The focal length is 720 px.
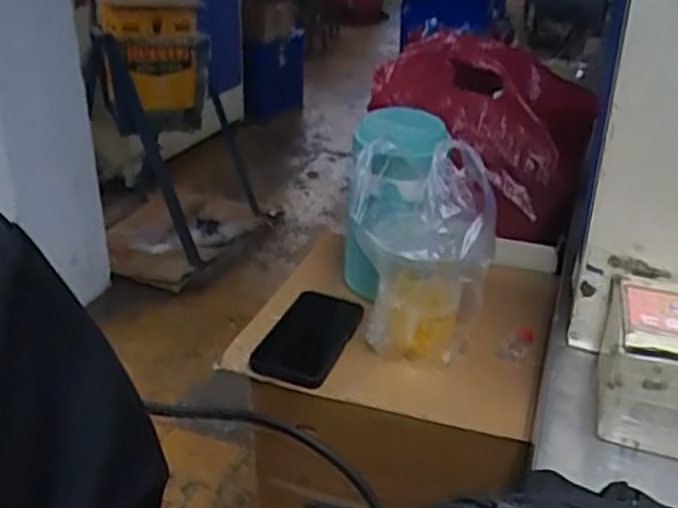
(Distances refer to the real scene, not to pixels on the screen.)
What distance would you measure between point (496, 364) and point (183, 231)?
153.2cm

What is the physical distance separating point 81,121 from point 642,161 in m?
1.558

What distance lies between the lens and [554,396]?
654 millimetres

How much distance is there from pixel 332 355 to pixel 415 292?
0.110 metres

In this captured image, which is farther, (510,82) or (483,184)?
(510,82)

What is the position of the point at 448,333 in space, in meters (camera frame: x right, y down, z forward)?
(0.113, 0.082, 0.742)

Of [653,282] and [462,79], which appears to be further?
[462,79]

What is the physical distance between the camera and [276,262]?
2.514m

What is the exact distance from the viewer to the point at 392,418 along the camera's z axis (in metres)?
0.697

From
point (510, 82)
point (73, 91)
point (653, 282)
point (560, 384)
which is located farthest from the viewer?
point (73, 91)

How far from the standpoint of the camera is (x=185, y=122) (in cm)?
225.0

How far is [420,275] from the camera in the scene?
0.716 metres

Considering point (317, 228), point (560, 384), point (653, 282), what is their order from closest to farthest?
1. point (653, 282)
2. point (560, 384)
3. point (317, 228)

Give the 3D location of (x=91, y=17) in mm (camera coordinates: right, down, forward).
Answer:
(-738, -703, 2132)

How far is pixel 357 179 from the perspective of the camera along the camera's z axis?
742 mm

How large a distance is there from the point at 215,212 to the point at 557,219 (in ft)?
5.941

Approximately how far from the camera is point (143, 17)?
204.6cm

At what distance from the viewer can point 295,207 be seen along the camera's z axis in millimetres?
2827

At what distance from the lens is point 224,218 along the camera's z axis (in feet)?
8.377

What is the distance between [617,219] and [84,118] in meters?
1.534

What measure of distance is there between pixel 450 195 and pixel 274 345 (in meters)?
0.245

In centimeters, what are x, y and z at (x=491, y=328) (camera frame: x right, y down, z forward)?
(17.5, 8.5, 81.8)

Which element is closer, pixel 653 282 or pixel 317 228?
pixel 653 282
